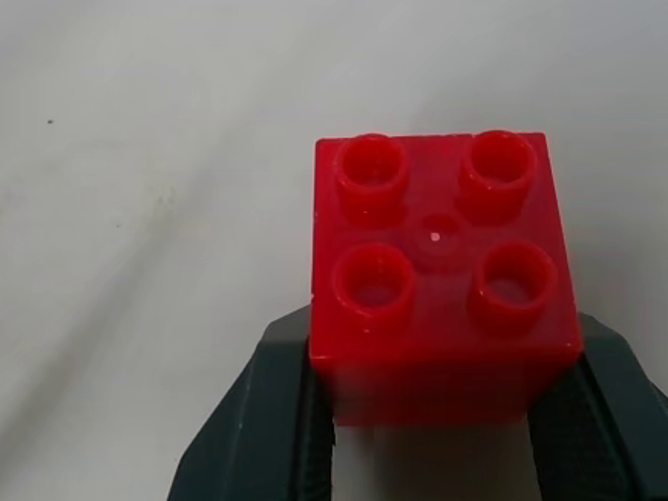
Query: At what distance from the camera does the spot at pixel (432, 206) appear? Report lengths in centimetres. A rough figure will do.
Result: About 8 centimetres.
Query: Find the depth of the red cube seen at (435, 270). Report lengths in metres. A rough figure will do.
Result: Around 0.07 metres.
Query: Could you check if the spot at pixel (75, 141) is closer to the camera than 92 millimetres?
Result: no
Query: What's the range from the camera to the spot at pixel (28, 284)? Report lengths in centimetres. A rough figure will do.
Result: About 12 centimetres from the camera.
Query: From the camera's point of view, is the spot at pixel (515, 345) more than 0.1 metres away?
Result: no
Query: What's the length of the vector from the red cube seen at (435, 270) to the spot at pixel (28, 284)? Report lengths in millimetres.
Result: They're about 86 millimetres apart.
